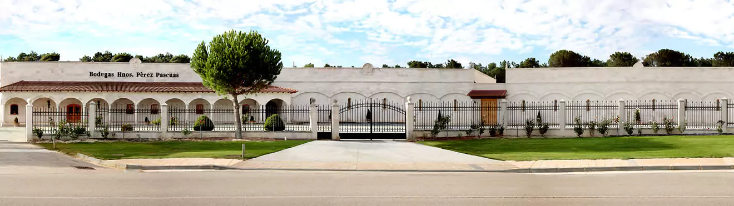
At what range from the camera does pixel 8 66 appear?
4397cm

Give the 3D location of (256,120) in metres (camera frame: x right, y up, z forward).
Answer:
(-7.78, -1.25, 41.34)

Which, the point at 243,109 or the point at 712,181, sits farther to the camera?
the point at 243,109

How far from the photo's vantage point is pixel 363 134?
85.7 feet

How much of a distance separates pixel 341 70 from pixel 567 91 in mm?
16722

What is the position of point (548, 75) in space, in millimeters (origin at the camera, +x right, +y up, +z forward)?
(13206, 2022, 42656)

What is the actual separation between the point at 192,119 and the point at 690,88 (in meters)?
35.5

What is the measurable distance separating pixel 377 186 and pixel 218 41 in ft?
58.3

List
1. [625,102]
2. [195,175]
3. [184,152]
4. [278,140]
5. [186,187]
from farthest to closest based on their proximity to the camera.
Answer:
1. [625,102]
2. [278,140]
3. [184,152]
4. [195,175]
5. [186,187]

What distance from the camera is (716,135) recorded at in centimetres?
2656

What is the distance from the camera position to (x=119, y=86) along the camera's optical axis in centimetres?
4250

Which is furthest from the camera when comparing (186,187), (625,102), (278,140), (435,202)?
(625,102)

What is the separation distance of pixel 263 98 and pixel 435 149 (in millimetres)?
23492

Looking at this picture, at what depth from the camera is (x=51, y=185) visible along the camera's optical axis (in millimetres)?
11539

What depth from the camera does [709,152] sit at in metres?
18.3

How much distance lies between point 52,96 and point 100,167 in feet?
94.2

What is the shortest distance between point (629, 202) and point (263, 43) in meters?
20.7

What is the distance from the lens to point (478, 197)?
1012cm

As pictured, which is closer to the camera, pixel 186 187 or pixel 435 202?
pixel 435 202

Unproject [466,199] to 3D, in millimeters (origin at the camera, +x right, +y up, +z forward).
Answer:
(1702, -1640, 10000)

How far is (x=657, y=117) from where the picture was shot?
41125 millimetres

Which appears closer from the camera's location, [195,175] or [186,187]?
[186,187]

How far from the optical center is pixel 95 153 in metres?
19.8
